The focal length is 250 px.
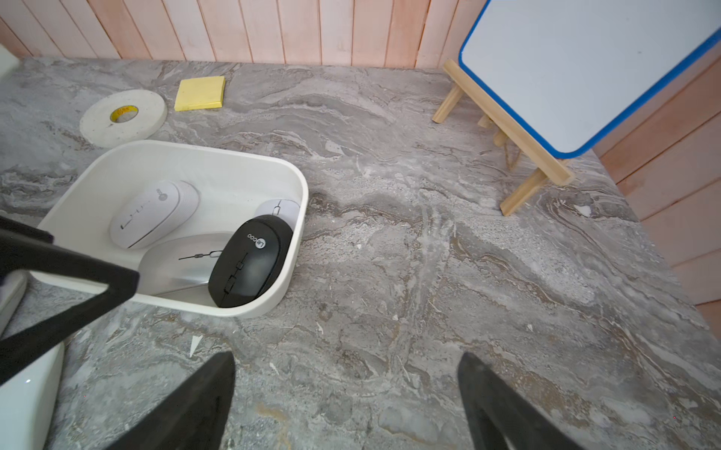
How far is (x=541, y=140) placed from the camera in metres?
0.283

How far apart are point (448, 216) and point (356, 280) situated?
15.1 cm

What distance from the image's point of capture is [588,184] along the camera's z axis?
1.223ft

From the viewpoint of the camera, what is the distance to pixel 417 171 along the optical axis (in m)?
0.375

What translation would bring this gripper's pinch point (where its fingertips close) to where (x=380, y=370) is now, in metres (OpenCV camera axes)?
(0.033, 0.086, 0.151)

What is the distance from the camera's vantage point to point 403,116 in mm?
439

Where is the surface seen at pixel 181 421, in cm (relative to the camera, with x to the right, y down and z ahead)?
(-4.3, 4.9, 6.6)

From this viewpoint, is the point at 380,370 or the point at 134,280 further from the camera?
the point at 380,370

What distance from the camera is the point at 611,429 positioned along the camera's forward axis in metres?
0.228

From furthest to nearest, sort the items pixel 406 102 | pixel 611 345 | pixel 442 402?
1. pixel 406 102
2. pixel 611 345
3. pixel 442 402

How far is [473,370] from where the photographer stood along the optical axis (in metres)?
0.086

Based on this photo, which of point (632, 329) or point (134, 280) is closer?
point (134, 280)

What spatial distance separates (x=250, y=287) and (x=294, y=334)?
0.218 ft

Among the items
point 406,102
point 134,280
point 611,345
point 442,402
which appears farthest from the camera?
point 406,102

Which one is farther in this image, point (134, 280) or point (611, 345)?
point (611, 345)

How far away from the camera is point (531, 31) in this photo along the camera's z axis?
11.04 inches

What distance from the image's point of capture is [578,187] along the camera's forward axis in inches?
14.53

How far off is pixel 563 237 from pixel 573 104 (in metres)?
0.158

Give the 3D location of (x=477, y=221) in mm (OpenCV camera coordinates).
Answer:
(174, 0, 334)

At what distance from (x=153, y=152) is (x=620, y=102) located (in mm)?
487

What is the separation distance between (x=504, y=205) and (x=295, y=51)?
0.463 meters

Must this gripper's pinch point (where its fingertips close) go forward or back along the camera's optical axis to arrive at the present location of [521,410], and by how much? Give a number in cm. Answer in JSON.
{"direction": "back", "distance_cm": 3.0}

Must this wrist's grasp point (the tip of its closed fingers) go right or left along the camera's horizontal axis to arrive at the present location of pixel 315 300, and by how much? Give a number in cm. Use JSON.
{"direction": "left", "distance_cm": 3.4}

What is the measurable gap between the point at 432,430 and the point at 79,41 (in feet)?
2.718

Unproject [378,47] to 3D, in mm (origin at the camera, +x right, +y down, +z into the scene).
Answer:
(65, -321, 496)

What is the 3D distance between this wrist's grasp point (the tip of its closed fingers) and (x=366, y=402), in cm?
17.5

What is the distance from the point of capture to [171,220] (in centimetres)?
31.4
